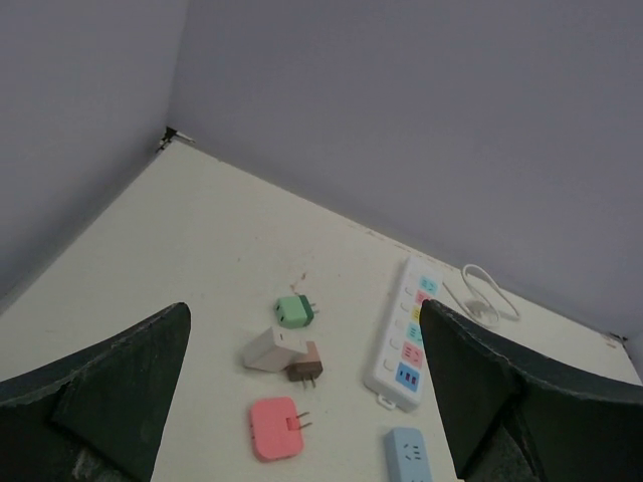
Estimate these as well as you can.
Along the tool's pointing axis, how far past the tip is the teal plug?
0.214m

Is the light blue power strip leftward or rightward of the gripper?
Right

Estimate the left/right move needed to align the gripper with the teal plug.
0.038m to the left

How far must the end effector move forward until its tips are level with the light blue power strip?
0.034m

